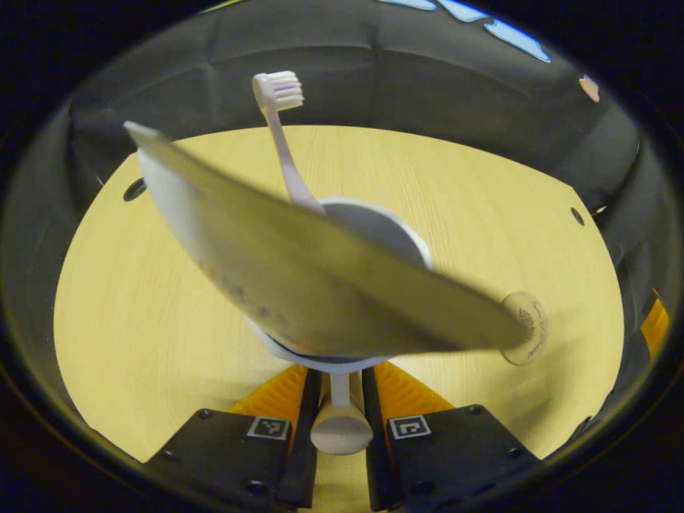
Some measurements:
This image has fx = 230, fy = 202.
est. distance the spot at pixel 504,391 to the spot at pixel 333,187 (centimeters) = 33.4
est. distance the spot at pixel 318,120 to the spot at pixel 259,135 (centimeters) = 13.8
est. distance the spot at pixel 261,426 to the spot at pixel 337,110 (centimeters) = 49.1
the spot at pixel 337,110 z-depth (centimeters) = 35.5
the spot at pixel 259,135 distance to camera (centimeters) = 30.7
the spot at pixel 261,426 z distance from camera (centimeters) = 5.4
larger camera distance the spot at pixel 504,391 or the spot at pixel 318,120 = spot at pixel 318,120
the spot at pixel 333,187 distance from lens (centimeters) = 25.9
